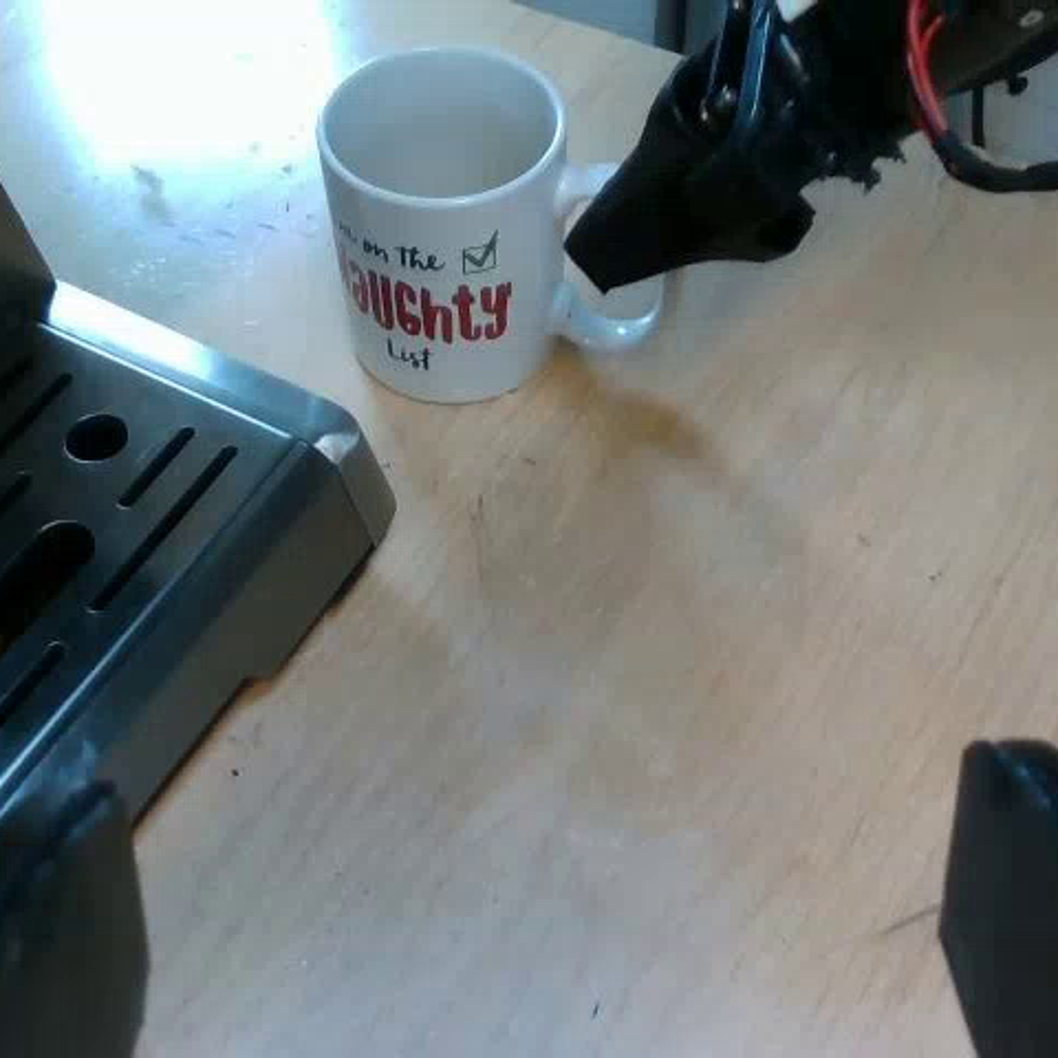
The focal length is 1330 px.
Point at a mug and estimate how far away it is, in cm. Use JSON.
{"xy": [439, 223], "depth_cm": 41.4}
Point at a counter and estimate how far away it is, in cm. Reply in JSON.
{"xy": [704, 620], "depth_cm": 43.3}
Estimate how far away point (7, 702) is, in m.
0.357
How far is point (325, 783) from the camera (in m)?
0.403
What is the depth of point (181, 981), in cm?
37.0
